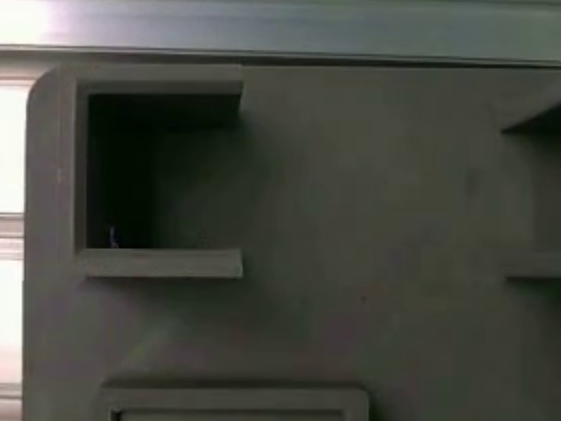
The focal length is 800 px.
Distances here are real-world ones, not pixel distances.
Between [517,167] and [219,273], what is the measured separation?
0.272 ft

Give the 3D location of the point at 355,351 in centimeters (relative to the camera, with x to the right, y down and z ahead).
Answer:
(1.7, 3.2, 18.1)

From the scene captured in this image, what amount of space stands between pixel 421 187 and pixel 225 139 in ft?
0.151

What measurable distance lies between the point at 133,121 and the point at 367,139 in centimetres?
5.4

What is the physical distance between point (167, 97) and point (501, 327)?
0.305ft

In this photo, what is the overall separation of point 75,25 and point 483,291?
11.4 centimetres

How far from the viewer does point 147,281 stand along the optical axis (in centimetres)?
17.7

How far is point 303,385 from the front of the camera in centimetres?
17.9

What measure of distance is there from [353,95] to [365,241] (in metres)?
0.034

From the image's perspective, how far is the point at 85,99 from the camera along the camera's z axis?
14.3cm

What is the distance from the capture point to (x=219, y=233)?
0.590ft

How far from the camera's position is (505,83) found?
0.189 meters

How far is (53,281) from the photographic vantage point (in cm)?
17.6

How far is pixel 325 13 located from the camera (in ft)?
0.633

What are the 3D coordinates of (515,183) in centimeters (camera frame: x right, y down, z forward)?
(5.3, -0.6, 18.7)

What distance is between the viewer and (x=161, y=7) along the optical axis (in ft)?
0.621

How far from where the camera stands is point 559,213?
0.188 meters

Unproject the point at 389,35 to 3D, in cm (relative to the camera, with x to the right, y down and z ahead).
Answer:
(2.6, -4.2, 19.4)
